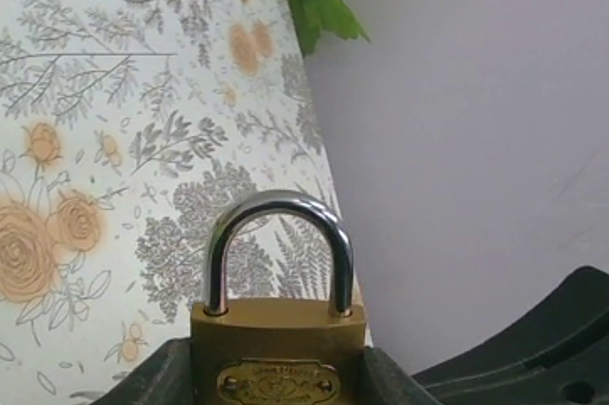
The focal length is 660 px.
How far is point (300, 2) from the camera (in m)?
0.58
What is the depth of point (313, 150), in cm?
57.8
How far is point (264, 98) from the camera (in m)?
0.51
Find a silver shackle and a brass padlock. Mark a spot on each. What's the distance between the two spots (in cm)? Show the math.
Silver shackle: at (280, 200), depth ≈ 13.6 cm
Brass padlock: at (275, 360), depth ≈ 13.7 cm
Difference across the image ≈ 3.3 cm
Depth difference = 13.7 - 13.6 = 0.1 cm
Straight-line distance = √(difference across the image² + depth difference²) = √(3.3² + 0.1²) = 3.3 cm
